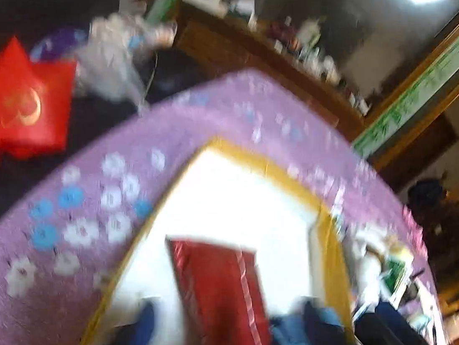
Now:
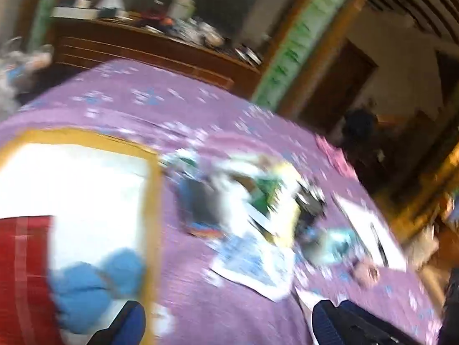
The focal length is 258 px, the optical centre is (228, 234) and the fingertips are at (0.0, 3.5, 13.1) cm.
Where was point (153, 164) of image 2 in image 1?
[322, 216]
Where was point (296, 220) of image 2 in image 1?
[401, 299]
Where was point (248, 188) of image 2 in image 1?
[380, 265]
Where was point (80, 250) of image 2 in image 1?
[273, 291]
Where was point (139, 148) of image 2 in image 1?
[309, 194]
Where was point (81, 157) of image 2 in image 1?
[257, 184]
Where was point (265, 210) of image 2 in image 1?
[392, 290]
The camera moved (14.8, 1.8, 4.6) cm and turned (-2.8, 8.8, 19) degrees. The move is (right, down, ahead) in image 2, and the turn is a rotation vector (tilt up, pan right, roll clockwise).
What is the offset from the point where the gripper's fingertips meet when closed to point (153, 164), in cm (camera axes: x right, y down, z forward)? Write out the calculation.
In image 1: (322, 216)
Lens distortion: too large to triangulate
Depth ~ 27.2 cm
Right of the camera ~ -8.3 cm
Down from the camera ~ -7.9 cm
Offset = (right, down, depth) - fingertips = (-8.3, -7.9, 27.2) - (0.0, 3.5, 13.1) = (-8.3, -11.4, 14.1) cm
Between the fingers? no
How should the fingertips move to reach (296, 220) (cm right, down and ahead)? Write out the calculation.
In image 1: (401, 299)
Lens distortion: too large to triangulate
Depth ~ 32.6 cm
Right of the camera ~ 8.9 cm
Down from the camera ~ -1.9 cm
Offset = (right, down, depth) - fingertips = (8.9, -1.9, 32.6) - (0.0, 3.5, 13.1) = (8.9, -5.4, 19.5) cm
Between the fingers? no
